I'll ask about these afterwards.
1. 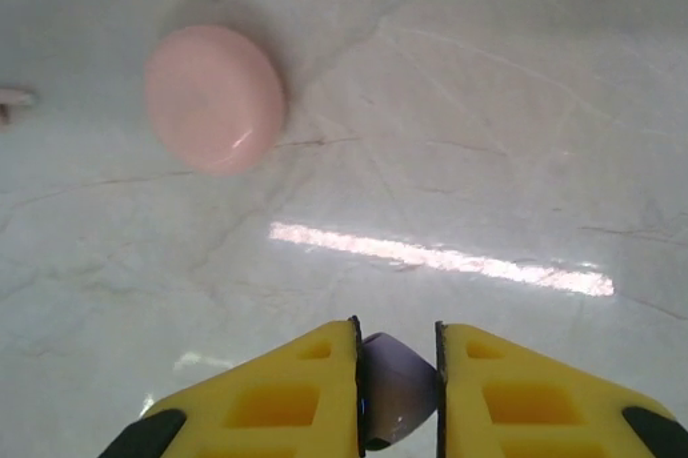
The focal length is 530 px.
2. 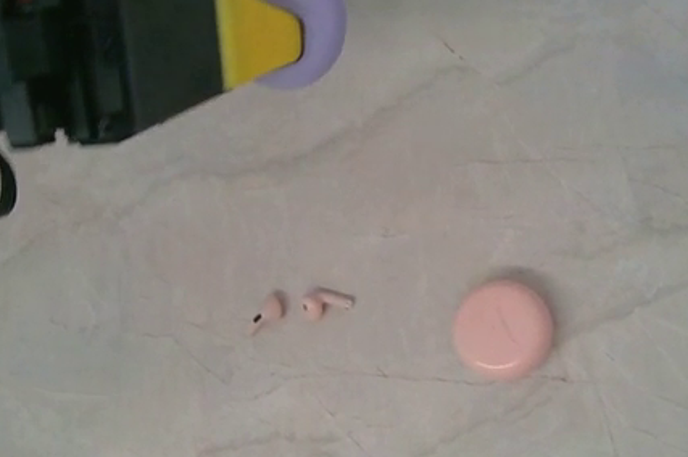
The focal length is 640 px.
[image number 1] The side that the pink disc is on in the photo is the left.
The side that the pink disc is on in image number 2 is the right.
